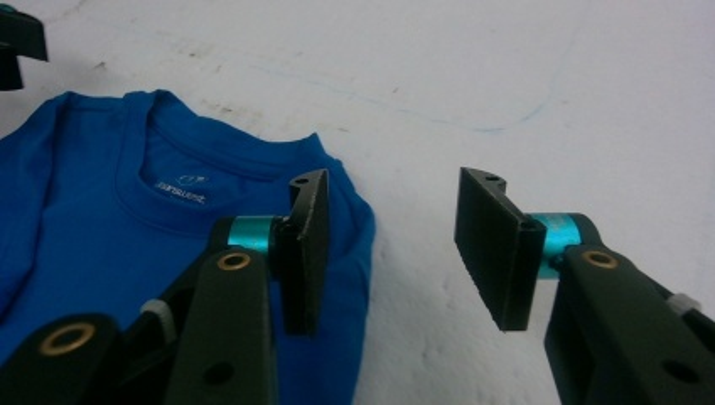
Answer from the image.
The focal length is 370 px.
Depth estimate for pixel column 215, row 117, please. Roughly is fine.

0.22 metres

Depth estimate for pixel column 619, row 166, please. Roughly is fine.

0.16 metres

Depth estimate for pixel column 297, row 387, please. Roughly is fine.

0.13 metres

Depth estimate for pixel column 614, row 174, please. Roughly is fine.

0.16 metres

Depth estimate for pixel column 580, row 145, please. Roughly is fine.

0.17 metres

